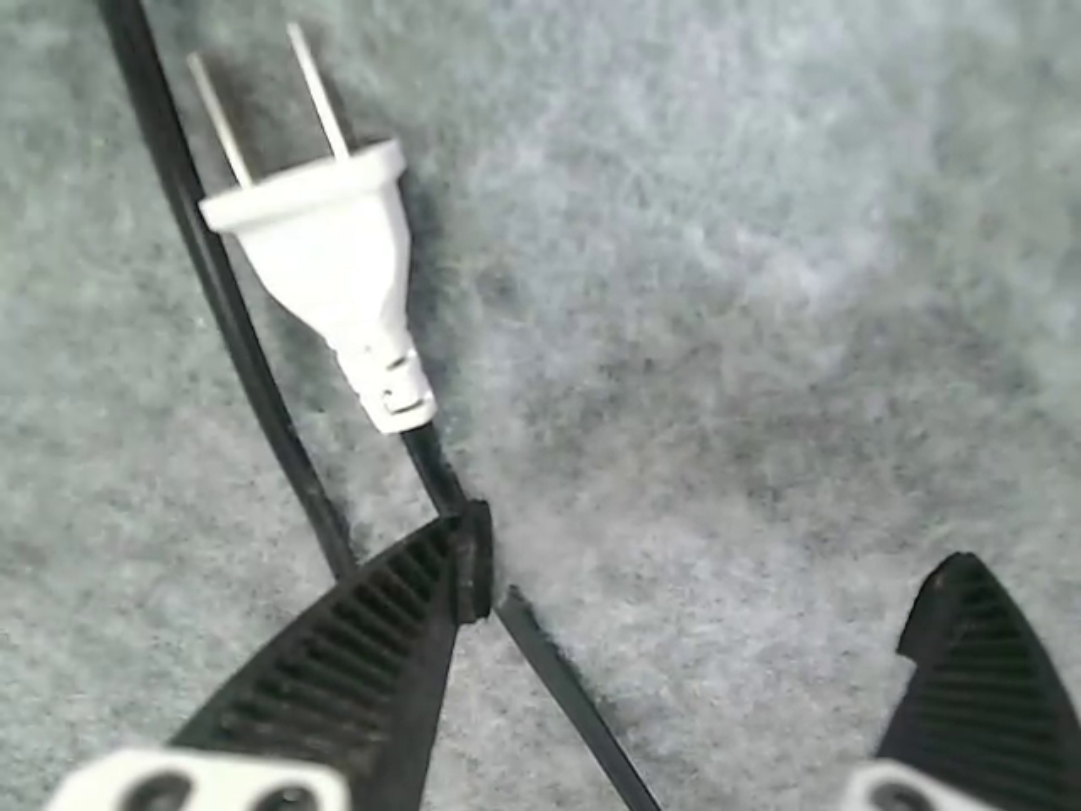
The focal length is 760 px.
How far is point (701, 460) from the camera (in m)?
0.12
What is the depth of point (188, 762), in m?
0.07
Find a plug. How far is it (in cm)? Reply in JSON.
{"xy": [321, 227], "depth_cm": 9.3}
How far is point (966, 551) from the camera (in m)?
0.13
